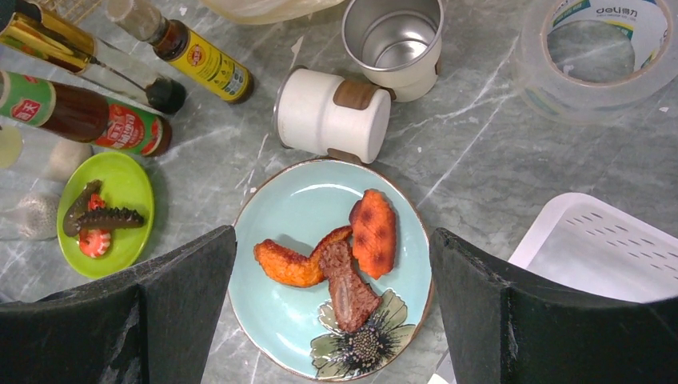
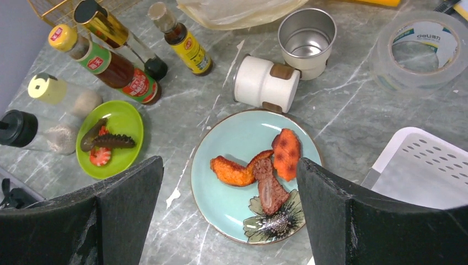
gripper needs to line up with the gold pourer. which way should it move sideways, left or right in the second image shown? Left.
